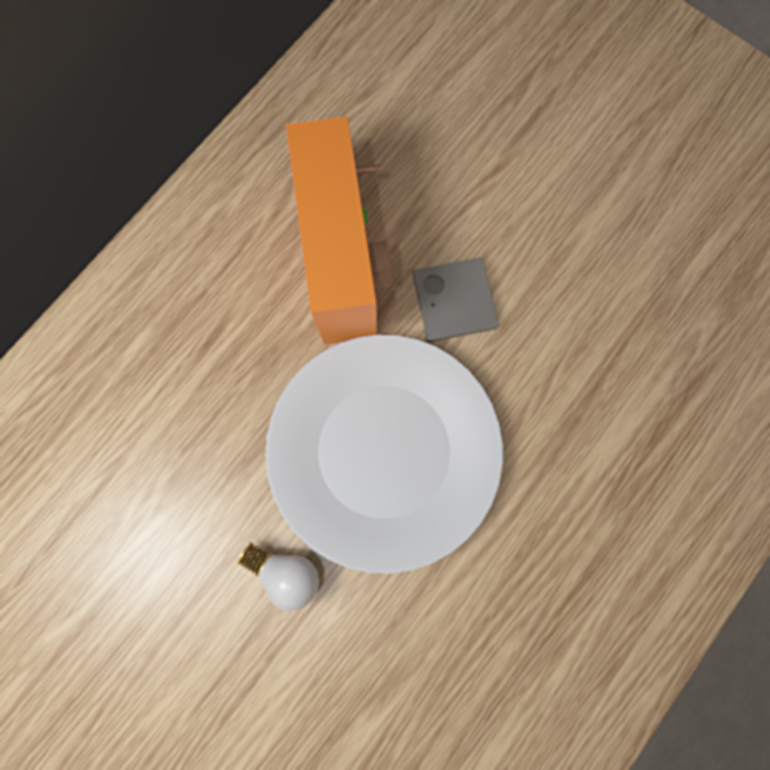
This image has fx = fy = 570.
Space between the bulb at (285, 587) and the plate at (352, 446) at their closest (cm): 1.1 cm
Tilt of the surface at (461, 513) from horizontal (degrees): 23 deg
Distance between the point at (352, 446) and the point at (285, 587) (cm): 15.6 cm
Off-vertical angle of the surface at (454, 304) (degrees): 90 deg
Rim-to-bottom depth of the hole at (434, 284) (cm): 0.7 cm
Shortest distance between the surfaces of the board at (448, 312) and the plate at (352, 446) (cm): 1.4 cm
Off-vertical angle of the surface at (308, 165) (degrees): 90 deg
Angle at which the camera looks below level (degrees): 80 deg
